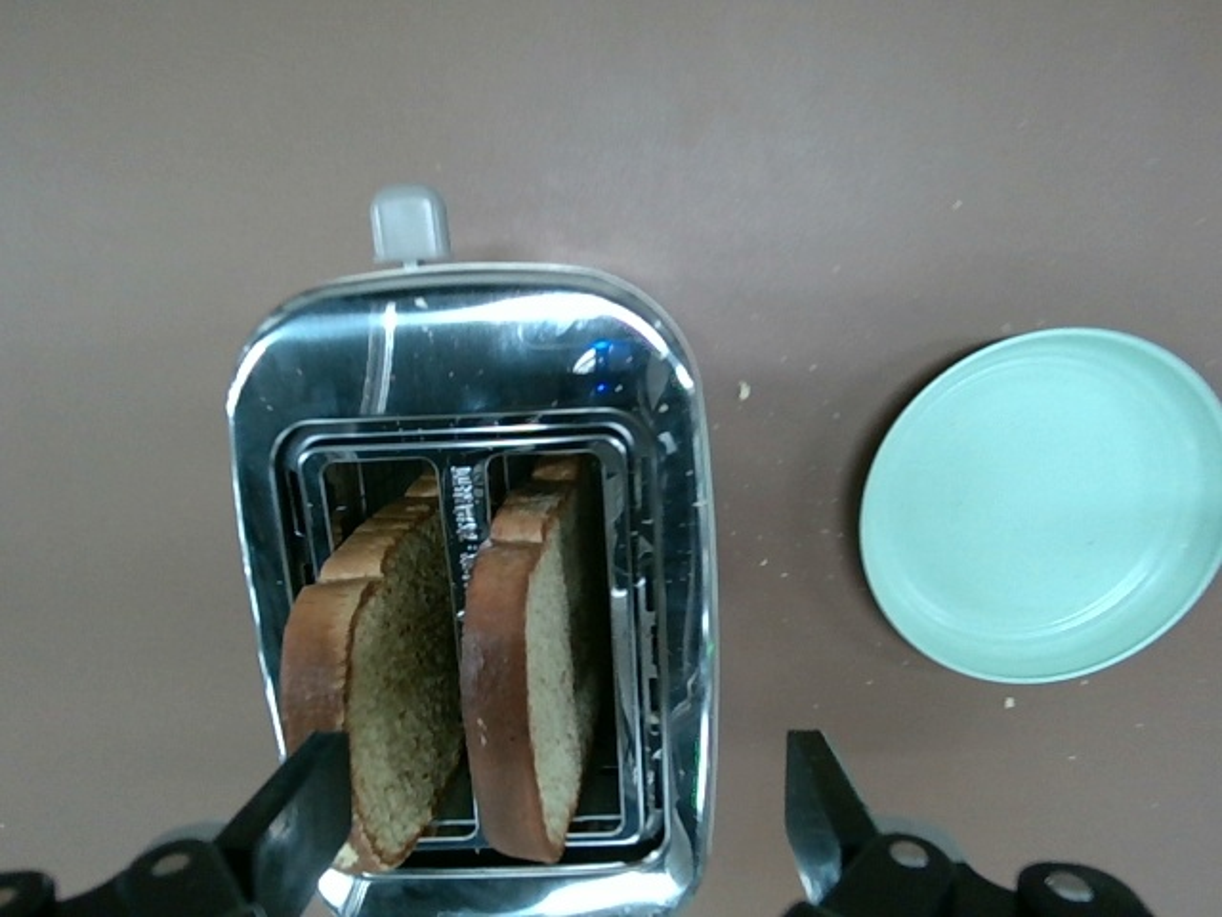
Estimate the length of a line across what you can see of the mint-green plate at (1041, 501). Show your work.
Physical span ≈ 19.9 cm
Edge pixels: (1041, 331), (1041, 681)
Span in the image = 681 - 331 = 350 px
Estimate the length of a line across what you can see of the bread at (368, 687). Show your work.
Physical span ≈ 10.6 cm
Edge pixels: (359, 529), (380, 870)
Span in the image = √((380 - 359)² + (870 - 529)²) = 342 px
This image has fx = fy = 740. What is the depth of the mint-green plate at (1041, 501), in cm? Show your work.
Distance = focal length × physical span / span in the image = 740 × 19.9 / 350 = 42.1 cm
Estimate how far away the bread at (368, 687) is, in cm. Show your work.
Distance = focal length × physical span / span in the image = 740 × 10.6 / 342 = 22.9 cm
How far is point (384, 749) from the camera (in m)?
0.228
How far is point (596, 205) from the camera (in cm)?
38.5
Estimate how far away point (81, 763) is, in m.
0.467
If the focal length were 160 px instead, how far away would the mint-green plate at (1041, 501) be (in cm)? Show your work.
Distance = focal length × physical span / span in the image = 160 × 19.9 / 350 = 9.1 cm
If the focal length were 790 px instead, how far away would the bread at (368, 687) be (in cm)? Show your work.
Distance = focal length × physical span / span in the image = 790 × 10.6 / 342 = 24.5 cm
